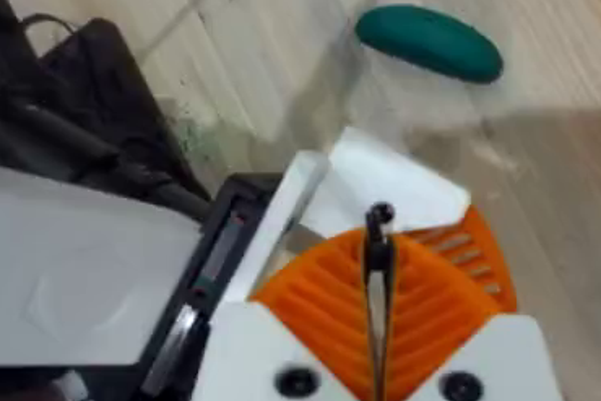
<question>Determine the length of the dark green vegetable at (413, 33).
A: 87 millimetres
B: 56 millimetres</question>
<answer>A</answer>
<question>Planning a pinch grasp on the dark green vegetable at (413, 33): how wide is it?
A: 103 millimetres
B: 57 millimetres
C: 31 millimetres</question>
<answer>C</answer>
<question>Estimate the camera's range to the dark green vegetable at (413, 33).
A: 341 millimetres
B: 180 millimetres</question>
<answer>A</answer>
